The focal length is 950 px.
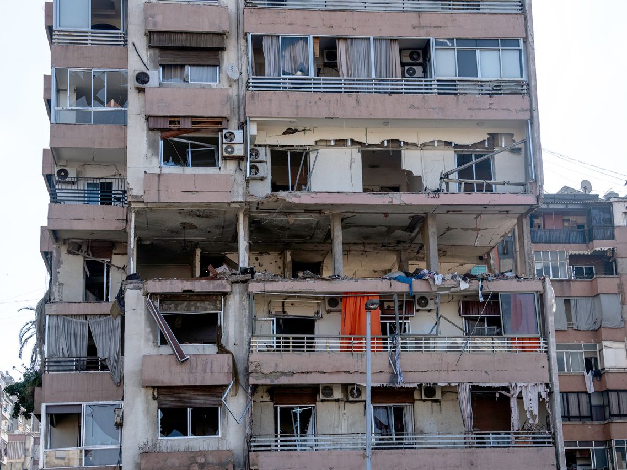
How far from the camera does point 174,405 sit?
28025 mm

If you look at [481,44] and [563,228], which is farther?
[563,228]

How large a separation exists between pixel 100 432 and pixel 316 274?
10.4 m

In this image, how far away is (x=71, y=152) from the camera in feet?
107

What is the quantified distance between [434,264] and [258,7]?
10245 millimetres

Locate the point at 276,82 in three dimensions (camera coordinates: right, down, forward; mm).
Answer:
(-1220, -4971, 30920)

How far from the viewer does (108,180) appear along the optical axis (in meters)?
33.4

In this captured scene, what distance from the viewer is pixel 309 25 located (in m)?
31.3

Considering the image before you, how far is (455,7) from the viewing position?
3254cm

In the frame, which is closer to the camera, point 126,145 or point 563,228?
point 126,145

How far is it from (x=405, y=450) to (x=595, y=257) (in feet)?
85.3

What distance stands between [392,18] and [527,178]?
6982 mm

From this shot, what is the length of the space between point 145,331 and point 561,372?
25970 millimetres

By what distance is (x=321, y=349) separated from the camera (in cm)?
2958

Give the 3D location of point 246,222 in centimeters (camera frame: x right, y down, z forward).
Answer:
(-216, -41, 3073)

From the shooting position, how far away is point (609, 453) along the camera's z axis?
152 feet

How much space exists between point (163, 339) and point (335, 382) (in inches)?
211

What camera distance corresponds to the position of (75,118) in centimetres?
3233

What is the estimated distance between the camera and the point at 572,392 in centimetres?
4730

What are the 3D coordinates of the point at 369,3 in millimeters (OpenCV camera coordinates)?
(1901, -7830, 32128)

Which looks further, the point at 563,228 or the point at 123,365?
the point at 563,228
